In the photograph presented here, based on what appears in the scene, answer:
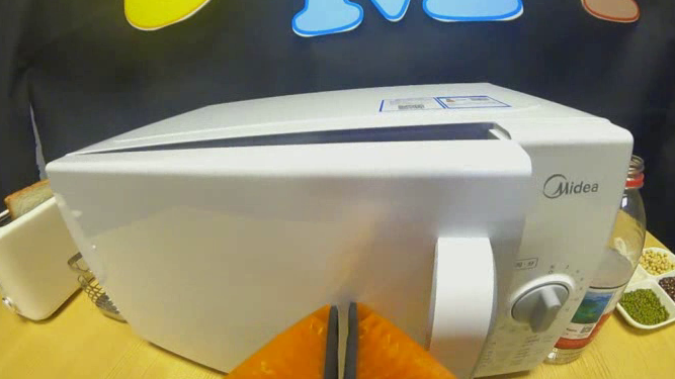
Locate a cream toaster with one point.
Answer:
(24,261)

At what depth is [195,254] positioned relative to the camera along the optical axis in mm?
155

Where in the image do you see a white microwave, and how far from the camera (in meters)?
(342, 205), 0.118 meters

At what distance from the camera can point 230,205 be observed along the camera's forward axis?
131 millimetres

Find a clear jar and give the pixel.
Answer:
[620,256]

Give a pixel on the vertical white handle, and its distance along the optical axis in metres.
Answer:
[462,298], 0.100 metres

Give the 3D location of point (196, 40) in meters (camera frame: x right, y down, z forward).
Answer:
(-0.257, -0.303, 0.502)

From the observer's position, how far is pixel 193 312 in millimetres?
191

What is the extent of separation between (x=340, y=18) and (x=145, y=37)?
0.403m

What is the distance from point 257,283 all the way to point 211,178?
6.3 cm

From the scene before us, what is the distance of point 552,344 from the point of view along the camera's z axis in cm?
17.9

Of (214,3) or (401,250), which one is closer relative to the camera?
(401,250)

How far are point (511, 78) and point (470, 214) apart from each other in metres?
0.412

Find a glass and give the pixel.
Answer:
(97, 291)

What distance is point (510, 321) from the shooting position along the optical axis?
165 mm

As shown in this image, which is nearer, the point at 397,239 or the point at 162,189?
the point at 397,239

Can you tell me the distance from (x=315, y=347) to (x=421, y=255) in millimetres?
56

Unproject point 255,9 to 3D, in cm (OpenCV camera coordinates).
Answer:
(-13.9, -33.8, 45.9)

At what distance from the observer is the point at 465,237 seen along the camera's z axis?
0.113 meters

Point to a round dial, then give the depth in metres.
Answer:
[540,302], 0.148 metres

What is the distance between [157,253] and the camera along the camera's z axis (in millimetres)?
167

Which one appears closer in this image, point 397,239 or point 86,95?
point 397,239

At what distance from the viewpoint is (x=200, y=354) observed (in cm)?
23.4
